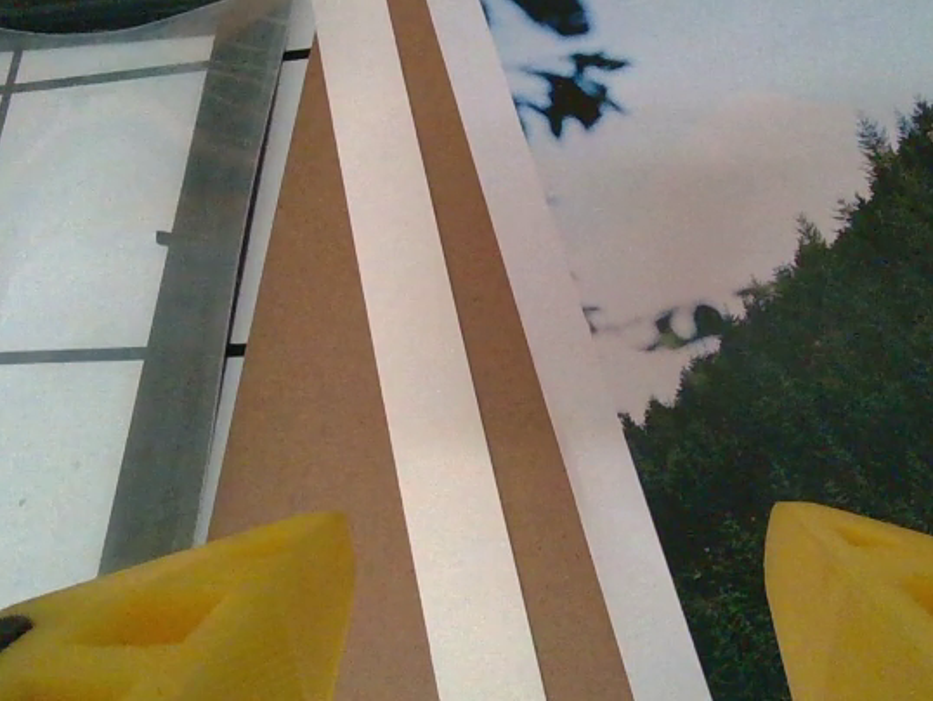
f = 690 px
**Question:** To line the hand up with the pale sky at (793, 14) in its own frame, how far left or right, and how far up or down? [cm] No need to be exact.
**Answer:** Move 7 cm right and 6 cm up.

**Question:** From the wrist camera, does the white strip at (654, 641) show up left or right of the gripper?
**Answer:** Right, judging by the image.

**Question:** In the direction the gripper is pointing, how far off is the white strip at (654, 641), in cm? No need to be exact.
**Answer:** 4 cm from the fingertips.

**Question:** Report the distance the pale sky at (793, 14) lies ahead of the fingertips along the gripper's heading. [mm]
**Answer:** Close to 143 mm.

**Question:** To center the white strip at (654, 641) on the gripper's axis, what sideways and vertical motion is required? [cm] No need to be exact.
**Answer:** It's 2 cm right and 7 cm down.

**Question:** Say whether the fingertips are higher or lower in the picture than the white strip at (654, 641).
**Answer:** In the picture, the fingertips appear higher than the white strip at (654, 641).

